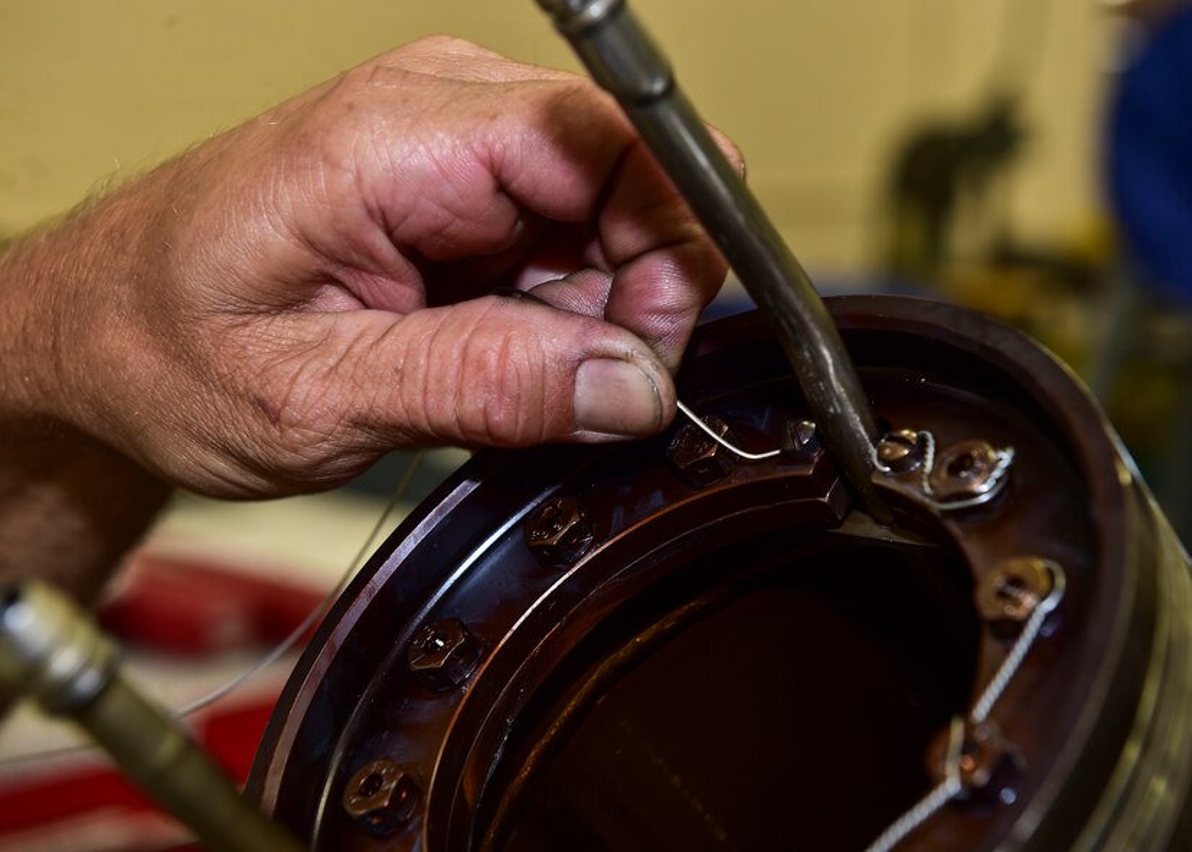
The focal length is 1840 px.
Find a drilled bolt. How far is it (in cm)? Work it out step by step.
Pixel: (980, 764)
Edge pixels: (936, 738), (1018, 786)
Size in pixels = sqrt((1018 - 936)**2 + (786 - 738)**2) = 95 px
Real size ~ 1.6 cm
Depth = focal length * real size / size in pixels = 1840 * 1.6 / 95 = 31.0 cm
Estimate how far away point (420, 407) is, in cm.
39.1
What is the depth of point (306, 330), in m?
0.40
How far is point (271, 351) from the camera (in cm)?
40.4
